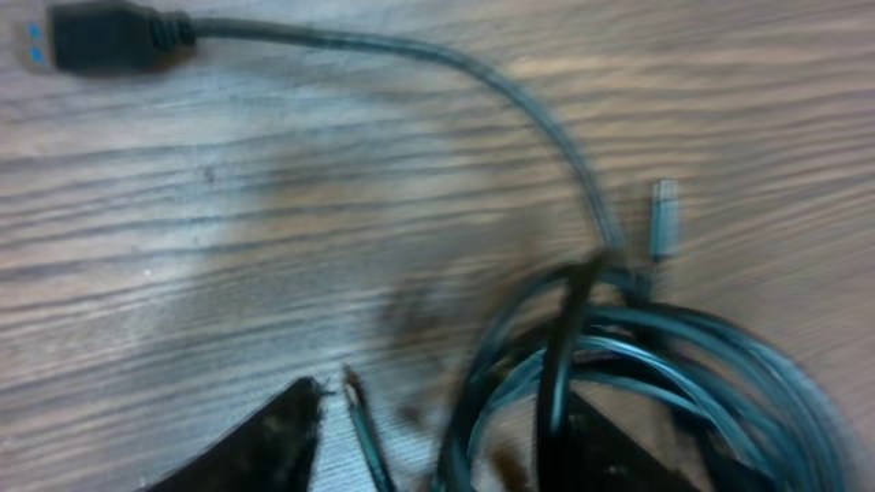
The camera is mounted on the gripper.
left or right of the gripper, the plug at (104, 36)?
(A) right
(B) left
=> (B) left
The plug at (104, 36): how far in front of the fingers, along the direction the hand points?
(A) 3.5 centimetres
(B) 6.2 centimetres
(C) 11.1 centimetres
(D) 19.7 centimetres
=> (B) 6.2 centimetres
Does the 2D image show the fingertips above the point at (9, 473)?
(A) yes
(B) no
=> (A) yes
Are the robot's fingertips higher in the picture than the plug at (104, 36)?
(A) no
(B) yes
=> (A) no
